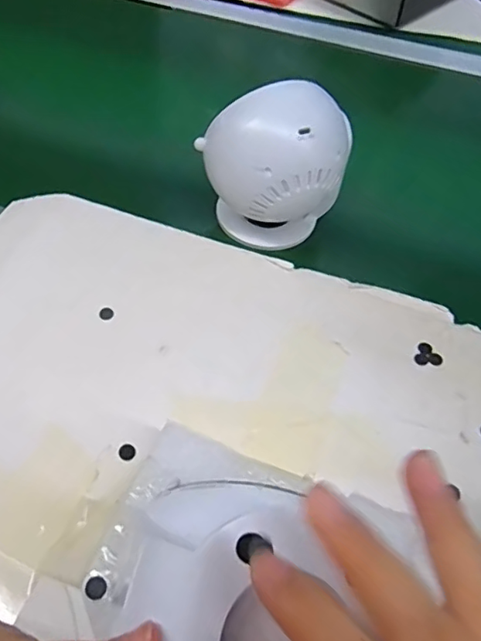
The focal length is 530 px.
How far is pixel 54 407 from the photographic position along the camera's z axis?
35.3 cm

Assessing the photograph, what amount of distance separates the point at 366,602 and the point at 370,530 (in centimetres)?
1.8

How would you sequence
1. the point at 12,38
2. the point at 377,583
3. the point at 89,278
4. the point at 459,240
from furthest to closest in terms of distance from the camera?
the point at 459,240 → the point at 12,38 → the point at 89,278 → the point at 377,583

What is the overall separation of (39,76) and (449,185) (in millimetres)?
923

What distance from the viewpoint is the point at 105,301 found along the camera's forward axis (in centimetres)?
39.7

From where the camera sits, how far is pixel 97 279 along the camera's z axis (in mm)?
405

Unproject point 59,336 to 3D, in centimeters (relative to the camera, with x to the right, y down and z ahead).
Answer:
(-13.2, 1.2, 38.1)

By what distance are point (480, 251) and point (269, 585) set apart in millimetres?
1284

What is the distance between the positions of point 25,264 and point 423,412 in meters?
0.312

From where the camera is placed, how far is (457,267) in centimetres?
132.3

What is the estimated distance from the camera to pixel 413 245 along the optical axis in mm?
1348

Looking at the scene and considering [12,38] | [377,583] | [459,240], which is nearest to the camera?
[377,583]

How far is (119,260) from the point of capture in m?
0.414

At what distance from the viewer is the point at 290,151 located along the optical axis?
0.364 metres

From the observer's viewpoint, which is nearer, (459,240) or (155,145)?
(155,145)

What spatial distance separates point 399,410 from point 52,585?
0.237 meters

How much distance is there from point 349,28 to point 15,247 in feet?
1.703

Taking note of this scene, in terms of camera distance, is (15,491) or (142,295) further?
(142,295)

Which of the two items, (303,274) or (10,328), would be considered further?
(303,274)

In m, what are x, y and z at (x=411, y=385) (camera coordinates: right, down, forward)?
(0.116, 0.044, 0.380)

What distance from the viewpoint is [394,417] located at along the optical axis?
1.197 ft

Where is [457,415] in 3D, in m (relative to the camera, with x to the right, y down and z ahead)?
(0.143, 0.062, 0.371)

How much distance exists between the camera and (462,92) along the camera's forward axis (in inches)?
44.45
